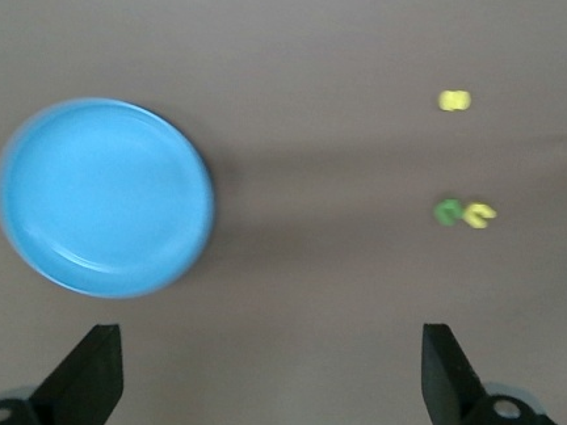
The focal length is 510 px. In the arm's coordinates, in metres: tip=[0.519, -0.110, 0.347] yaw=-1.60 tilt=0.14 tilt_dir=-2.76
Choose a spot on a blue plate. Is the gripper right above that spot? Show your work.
Blue plate: pixel (105, 198)
Where the gripper would land: (274, 127)
Offset right in the picture ≈ -0.170 m
Offset up in the picture ≈ -0.066 m
Picture right, in the arm's axes = (cos(yaw), sin(yaw)) = (cos(-1.60), sin(-1.60)) = (-0.029, -1.000)
Picture up, in the arm's axes = (-sin(yaw), cos(yaw)) = (1.000, -0.029)
Move = offset right × picture right + offset up × picture up = -0.170 × (-0.029, -1.000) + (-0.066) × (1.000, -0.029) = (-0.061, 0.172) m
Target = tip + move = (0.519, -0.110) + (-0.061, 0.172) = (0.458, 0.062) m
Length of the move = √((-0.061)² + 0.172²) = 0.182 m
Lined up (within 0.02 m)? 0.182 ≥ 0.02, so no
